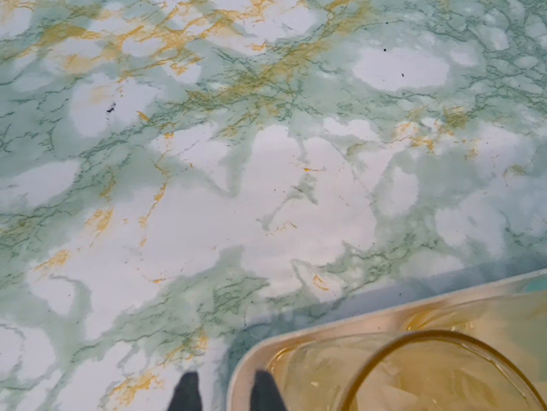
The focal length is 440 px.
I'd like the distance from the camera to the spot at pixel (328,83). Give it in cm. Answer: 34.7
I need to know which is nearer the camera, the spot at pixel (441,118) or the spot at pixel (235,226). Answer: spot at pixel (235,226)
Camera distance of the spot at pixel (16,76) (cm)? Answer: 27.6
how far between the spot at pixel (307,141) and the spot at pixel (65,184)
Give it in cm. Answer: 17.3
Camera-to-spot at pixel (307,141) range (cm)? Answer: 33.1
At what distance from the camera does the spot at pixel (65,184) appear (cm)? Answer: 27.4
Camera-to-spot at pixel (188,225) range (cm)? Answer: 29.4
